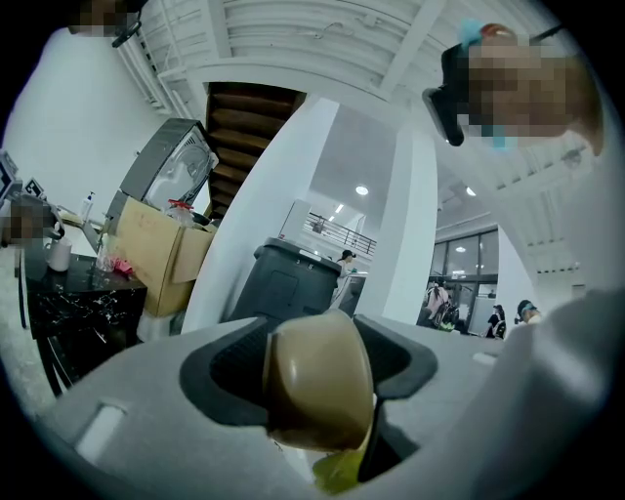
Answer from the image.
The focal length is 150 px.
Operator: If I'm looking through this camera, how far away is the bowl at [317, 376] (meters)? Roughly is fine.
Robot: Maybe 0.07 m.
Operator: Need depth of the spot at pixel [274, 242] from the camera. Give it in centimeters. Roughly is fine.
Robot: 83 cm, roughly.
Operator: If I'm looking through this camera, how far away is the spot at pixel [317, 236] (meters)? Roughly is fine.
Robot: Estimated at 6.30 m.
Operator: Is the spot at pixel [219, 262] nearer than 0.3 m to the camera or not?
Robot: No
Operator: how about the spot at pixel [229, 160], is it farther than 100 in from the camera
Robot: No
